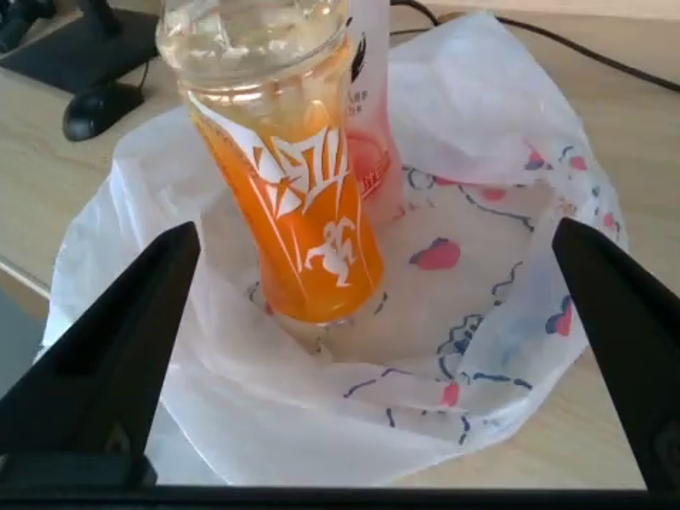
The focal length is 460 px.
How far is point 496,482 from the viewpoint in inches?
7.48

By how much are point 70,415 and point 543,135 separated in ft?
0.892

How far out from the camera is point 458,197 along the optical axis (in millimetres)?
288

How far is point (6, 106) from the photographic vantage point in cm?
49.4

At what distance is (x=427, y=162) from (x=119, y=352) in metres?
0.259

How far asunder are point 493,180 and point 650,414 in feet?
0.721

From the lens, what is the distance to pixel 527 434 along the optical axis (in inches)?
7.60

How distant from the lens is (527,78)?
26.7cm

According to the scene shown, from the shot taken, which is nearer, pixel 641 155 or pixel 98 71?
pixel 641 155

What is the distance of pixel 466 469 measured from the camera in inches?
7.67

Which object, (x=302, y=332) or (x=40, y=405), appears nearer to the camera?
(x=40, y=405)

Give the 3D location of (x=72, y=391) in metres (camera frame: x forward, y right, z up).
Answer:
(0.071, -0.041, -0.021)

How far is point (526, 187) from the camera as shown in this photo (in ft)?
0.910

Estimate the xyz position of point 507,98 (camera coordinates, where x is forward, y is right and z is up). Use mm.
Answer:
(276, 101, 94)

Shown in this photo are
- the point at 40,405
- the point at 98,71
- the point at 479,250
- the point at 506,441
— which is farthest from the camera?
the point at 98,71

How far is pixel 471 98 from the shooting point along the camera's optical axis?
287 millimetres

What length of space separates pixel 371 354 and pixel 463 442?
0.206 ft
